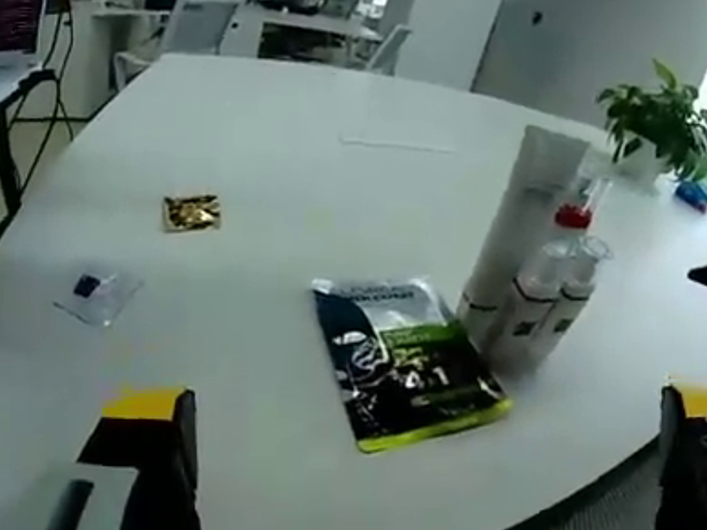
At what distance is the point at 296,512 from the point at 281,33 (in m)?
3.293

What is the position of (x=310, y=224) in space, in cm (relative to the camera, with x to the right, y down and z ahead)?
(-4.7, -4.2, 41.5)

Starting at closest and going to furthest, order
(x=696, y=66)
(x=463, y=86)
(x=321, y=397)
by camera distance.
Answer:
(x=321, y=397) < (x=696, y=66) < (x=463, y=86)

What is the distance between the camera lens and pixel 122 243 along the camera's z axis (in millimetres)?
332

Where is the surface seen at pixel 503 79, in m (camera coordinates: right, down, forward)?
(1.536, -1.954, 3.492)

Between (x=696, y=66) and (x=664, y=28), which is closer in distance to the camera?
(x=696, y=66)

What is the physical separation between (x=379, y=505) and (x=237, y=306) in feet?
0.610

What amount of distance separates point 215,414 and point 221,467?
38 mm

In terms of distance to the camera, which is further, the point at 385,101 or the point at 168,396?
the point at 385,101

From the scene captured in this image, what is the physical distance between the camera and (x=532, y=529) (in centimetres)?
19.7

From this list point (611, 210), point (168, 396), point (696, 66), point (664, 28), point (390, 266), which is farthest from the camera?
point (664, 28)

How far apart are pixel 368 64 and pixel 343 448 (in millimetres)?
2070

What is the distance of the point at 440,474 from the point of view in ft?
0.730

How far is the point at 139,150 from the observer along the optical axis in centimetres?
47.0

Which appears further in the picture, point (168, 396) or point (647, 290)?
point (647, 290)

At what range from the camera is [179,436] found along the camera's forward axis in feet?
0.287

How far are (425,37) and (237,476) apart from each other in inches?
134.22

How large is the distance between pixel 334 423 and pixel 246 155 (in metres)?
0.393

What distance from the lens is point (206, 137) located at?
536 mm

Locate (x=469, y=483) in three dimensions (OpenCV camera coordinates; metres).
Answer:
(0.068, 0.147, 0.218)

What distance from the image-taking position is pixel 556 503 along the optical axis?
0.204m

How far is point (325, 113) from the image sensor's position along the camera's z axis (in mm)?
706

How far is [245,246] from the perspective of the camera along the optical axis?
36.8 centimetres
